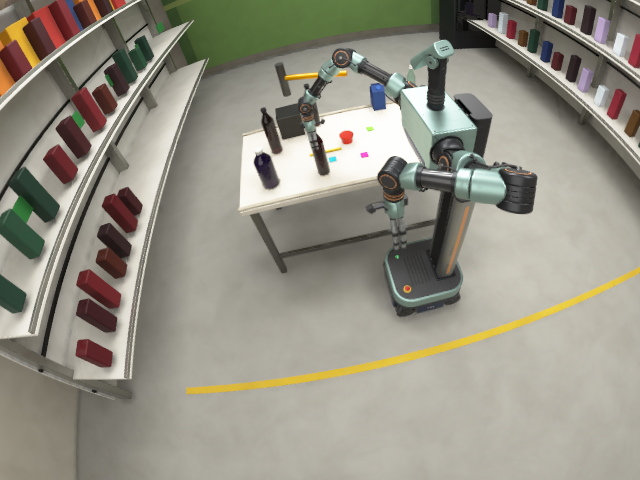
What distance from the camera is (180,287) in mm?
2471

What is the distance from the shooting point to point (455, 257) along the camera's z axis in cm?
168.0

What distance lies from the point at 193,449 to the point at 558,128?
4.659m

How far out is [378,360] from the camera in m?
1.881

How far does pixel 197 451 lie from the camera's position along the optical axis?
1.681m

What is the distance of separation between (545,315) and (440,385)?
2.985 ft

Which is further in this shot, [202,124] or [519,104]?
[202,124]

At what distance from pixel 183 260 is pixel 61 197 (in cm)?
133.3

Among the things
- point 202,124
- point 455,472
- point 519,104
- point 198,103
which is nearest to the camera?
point 455,472

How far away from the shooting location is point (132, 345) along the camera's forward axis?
1534 mm

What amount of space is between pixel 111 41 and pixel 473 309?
4.295 meters

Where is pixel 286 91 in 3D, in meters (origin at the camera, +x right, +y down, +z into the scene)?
(-0.205, -0.910, 1.804)

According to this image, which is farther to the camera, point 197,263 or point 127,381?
point 197,263

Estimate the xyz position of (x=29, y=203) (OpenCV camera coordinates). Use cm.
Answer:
(-146.4, -18.4, 112.8)

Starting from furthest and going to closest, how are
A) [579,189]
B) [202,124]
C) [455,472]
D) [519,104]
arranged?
[202,124], [519,104], [579,189], [455,472]

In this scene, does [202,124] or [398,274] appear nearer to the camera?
[398,274]

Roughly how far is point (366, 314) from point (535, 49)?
151.54 inches

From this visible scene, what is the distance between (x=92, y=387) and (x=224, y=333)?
107.3 cm

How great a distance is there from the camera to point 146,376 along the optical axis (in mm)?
2043

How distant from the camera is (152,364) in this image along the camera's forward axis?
2.097m

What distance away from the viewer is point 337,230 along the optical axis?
2527mm

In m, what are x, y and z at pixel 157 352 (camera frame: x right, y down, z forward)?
(-1.263, 0.874, 2.152)

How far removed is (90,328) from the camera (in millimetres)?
1641
